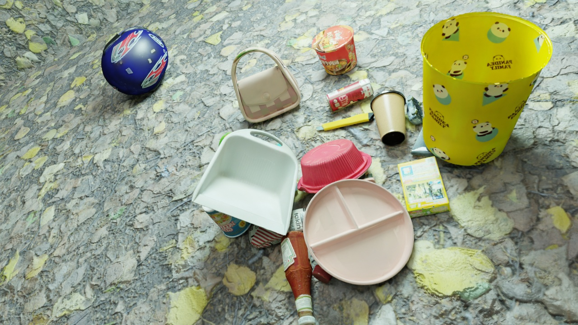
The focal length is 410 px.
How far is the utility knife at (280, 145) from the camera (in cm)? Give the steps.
Opposite edges: (278, 142), (296, 194)
True size parallel to the image plane ≈ 15.2 cm
Size in pixels = sqrt((296 - 278)^2 + (194 - 142)^2) = 55 px
Distance from the camera = focal length * true size / size in pixels = 410 * 15.2 / 55 = 113.3 cm
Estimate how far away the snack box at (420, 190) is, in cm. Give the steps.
Opposite edges: (417, 159), (430, 214)
True size parallel to the image plane ≈ 12.7 cm
Size in pixels = sqrt((430 - 417)^2 + (214 - 159)^2) = 57 px
Distance from the camera = focal length * true size / size in pixels = 410 * 12.7 / 57 = 91.4 cm
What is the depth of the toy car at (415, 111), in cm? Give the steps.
Opposite edges: (412, 96), (413, 124)
True size parallel to the image plane ≈ 7.3 cm
Size in pixels = sqrt((413 - 412)^2 + (124 - 96)^2) = 28 px
Distance from the camera = focal length * true size / size in pixels = 410 * 7.3 / 28 = 106.9 cm
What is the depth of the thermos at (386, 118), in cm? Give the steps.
Opposite edges: (387, 90), (388, 145)
True size parallel to the image plane ≈ 14.2 cm
Size in pixels = sqrt((388 - 387)^2 + (145 - 90)^2) = 55 px
Distance from the camera = focal length * true size / size in pixels = 410 * 14.2 / 55 = 105.9 cm
